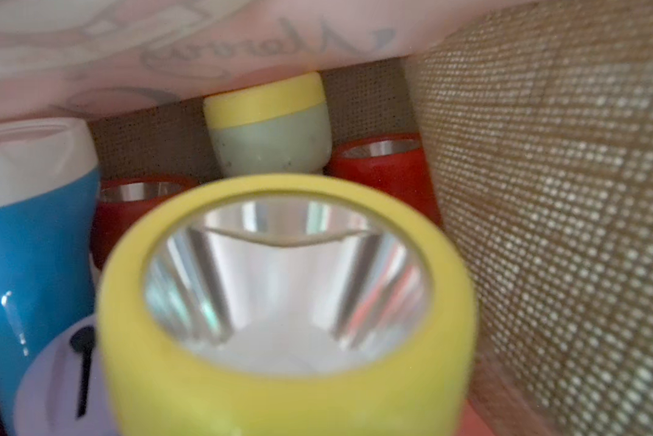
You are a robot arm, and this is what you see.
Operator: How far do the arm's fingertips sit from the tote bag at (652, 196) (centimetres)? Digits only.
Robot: 8.0
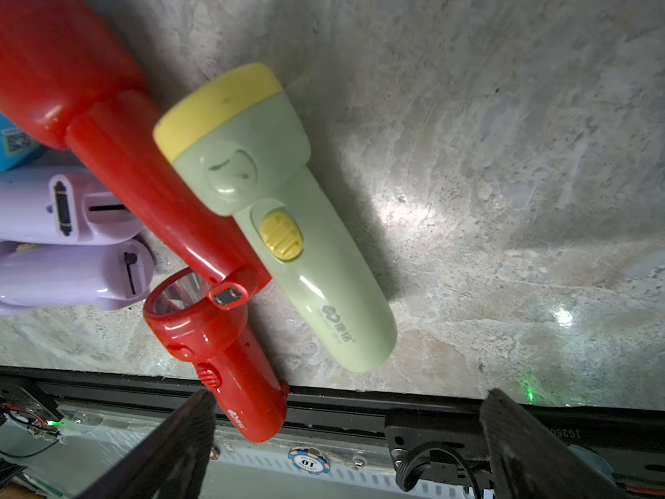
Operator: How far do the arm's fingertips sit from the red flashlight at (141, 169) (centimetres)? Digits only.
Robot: 10.9
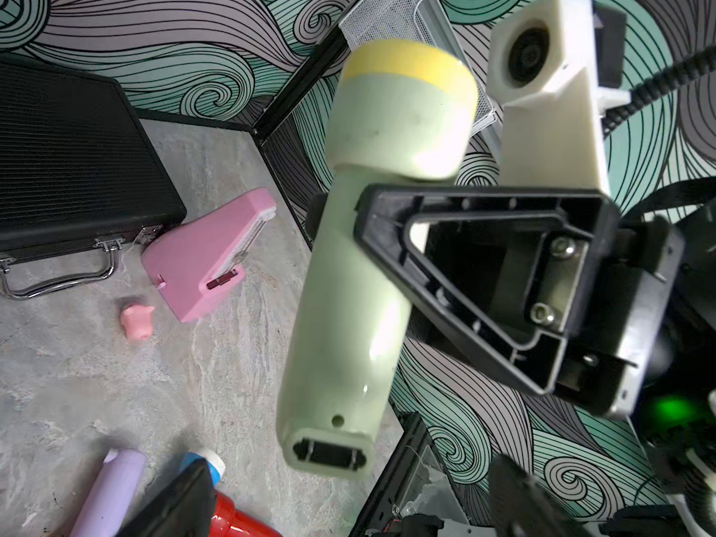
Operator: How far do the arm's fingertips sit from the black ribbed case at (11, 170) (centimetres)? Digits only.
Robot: 43.9
